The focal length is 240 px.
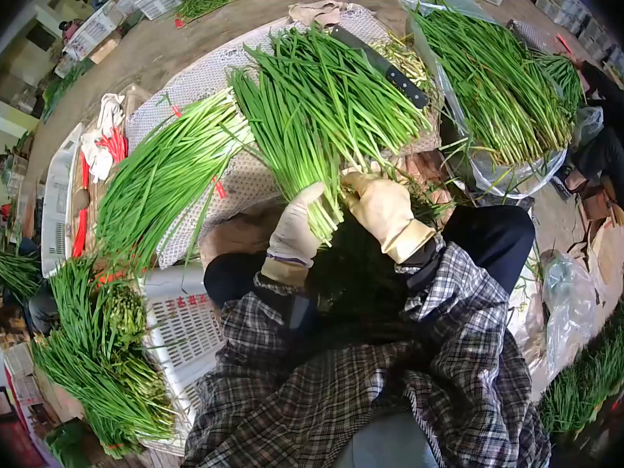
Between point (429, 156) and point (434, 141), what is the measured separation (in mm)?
272

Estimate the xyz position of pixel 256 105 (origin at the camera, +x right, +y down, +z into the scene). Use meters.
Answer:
(-0.108, -0.251, 0.413)

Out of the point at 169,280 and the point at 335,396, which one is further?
the point at 169,280

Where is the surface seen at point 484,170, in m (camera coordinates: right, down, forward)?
(0.434, -0.162, 0.473)

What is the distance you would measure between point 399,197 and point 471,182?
543mm

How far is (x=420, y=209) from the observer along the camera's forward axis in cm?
68.4

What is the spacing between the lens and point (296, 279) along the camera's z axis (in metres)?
0.35

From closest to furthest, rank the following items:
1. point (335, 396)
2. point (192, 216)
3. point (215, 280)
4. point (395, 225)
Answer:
point (335, 396), point (395, 225), point (215, 280), point (192, 216)

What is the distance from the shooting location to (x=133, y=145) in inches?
19.15

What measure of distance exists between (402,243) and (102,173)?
79.9cm

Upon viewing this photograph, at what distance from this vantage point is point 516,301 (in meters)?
0.65

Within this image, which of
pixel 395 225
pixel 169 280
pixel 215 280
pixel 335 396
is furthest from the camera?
pixel 169 280

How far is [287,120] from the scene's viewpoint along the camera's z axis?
1.306ft

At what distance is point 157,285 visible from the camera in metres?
0.52

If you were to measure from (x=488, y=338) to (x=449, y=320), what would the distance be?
0.225ft

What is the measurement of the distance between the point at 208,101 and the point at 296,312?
42.4 centimetres

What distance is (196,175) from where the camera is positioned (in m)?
0.41

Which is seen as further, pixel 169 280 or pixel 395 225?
pixel 169 280

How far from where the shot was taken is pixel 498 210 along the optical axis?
0.32 m

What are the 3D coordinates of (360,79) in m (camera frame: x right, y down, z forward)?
(0.090, -0.284, 0.368)

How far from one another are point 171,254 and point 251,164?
0.27m

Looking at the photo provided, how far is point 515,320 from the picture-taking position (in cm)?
64.0
